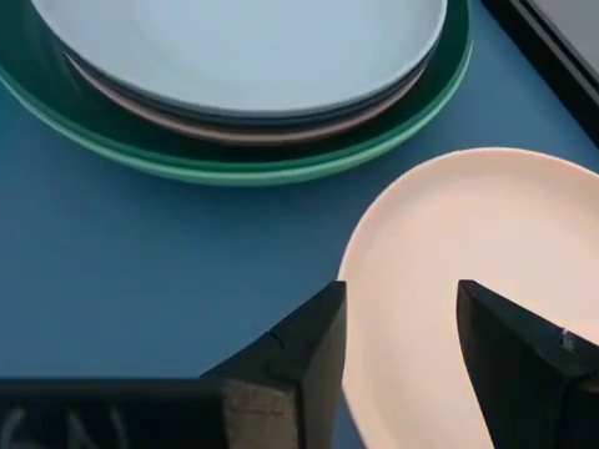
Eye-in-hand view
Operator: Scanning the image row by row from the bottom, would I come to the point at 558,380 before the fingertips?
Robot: yes
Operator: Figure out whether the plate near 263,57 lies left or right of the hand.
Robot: left
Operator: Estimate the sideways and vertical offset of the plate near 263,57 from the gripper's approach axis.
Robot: left: 6.2 cm and up: 6.5 cm
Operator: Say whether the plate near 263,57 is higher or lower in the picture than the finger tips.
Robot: higher
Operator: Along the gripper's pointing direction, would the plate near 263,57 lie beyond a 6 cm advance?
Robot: yes
